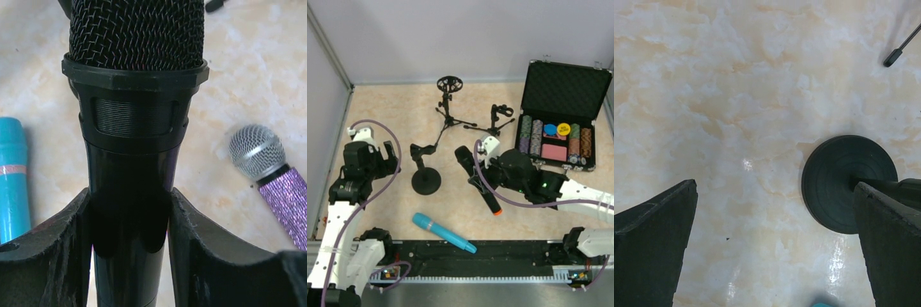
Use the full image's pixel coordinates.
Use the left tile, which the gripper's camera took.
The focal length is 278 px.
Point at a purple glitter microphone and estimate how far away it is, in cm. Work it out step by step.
Location: (296, 203)
Edges: (269, 207), (306, 183)
Apparent size = √((306 - 269)² + (207 - 183)²) = 44 px
Physical size ≈ 3.9 cm
Depth = focal length × physical size / apparent size = 278 × 3.9 / 44 = 24.6 cm
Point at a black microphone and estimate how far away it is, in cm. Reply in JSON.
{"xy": [134, 122], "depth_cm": 8.9}
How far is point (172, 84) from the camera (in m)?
0.08
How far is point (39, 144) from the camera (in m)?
0.35
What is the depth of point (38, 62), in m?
0.38
